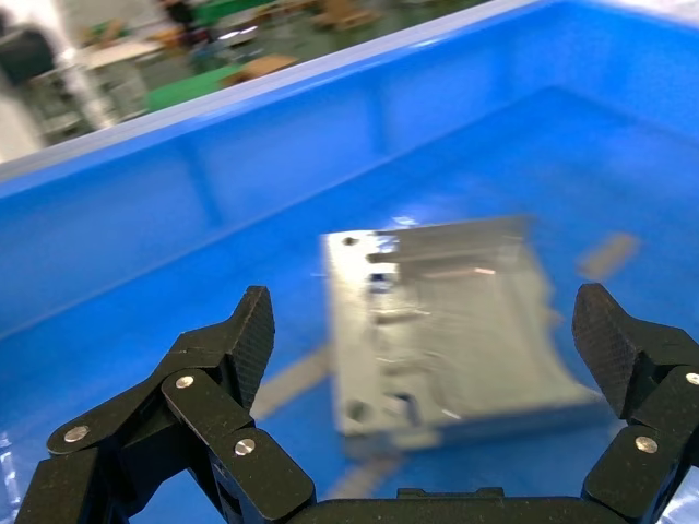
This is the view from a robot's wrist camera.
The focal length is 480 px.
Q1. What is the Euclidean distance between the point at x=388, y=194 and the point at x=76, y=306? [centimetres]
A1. ~20.6 centimetres

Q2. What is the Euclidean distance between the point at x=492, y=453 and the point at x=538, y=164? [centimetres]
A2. ~22.9 centimetres

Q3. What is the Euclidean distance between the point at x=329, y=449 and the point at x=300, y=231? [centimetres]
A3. ~15.2 centimetres

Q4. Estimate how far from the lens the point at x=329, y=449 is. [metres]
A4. ~0.210 metres

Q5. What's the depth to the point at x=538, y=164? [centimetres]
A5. ~34.5 centimetres

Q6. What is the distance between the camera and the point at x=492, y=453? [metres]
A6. ~0.197 metres

